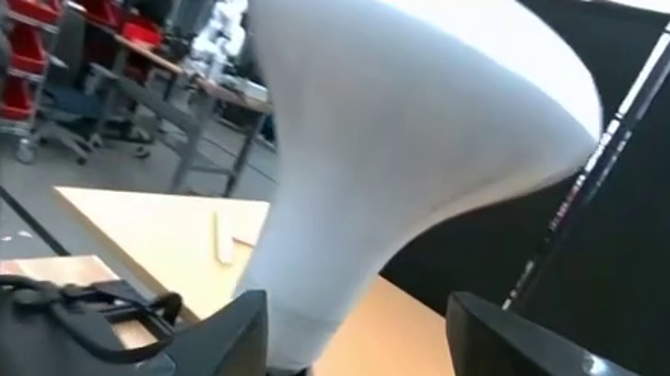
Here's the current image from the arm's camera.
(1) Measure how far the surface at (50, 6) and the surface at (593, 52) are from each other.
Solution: 308.7 centimeters
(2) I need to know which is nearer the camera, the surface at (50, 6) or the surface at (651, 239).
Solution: The surface at (651, 239)
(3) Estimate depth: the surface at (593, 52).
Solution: 122.7 centimeters
